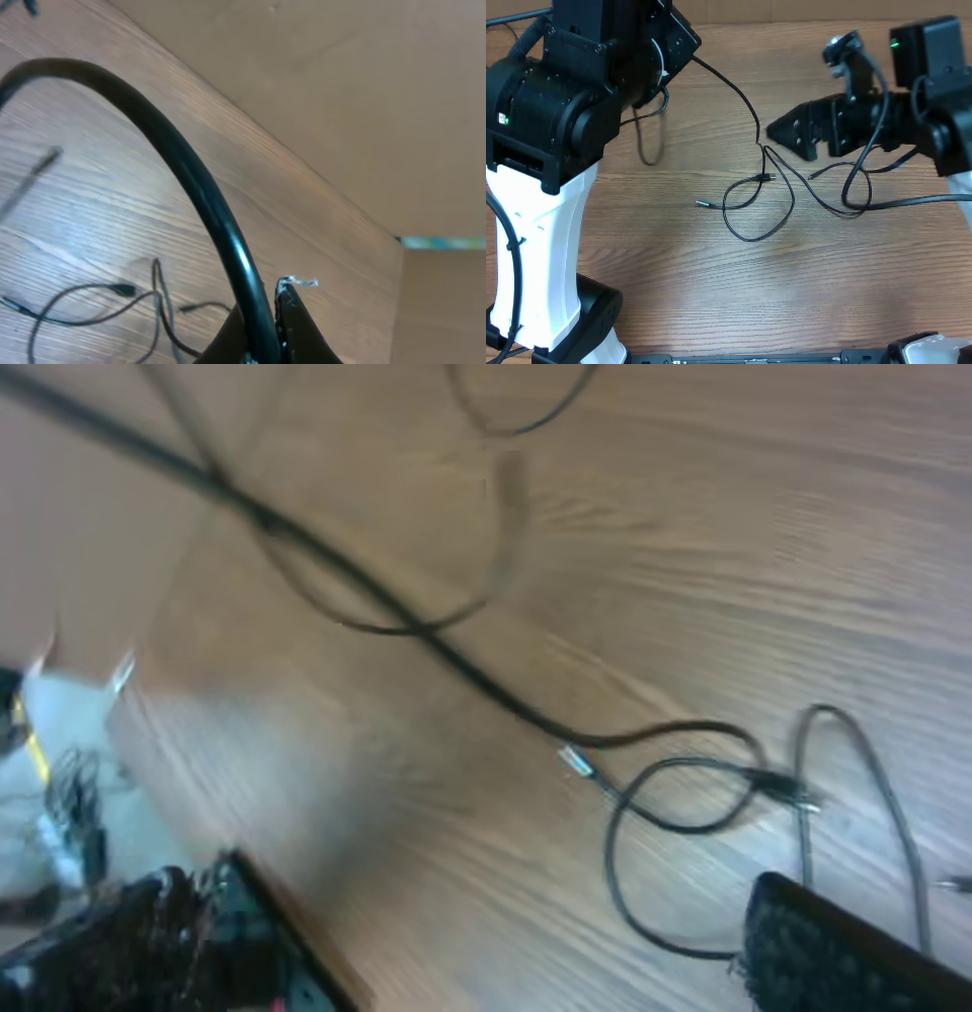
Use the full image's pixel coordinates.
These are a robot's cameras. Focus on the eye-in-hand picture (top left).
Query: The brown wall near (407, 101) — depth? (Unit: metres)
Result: Roughly 0.521 metres.
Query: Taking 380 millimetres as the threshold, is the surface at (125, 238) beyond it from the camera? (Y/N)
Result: Y.
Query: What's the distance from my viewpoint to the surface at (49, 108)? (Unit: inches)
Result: Roughly 19.2 inches.
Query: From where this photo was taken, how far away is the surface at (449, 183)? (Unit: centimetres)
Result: Roughly 66.6 centimetres.
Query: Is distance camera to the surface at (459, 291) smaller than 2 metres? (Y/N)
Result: Y.
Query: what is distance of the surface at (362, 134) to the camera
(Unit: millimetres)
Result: Roughly 629 millimetres.
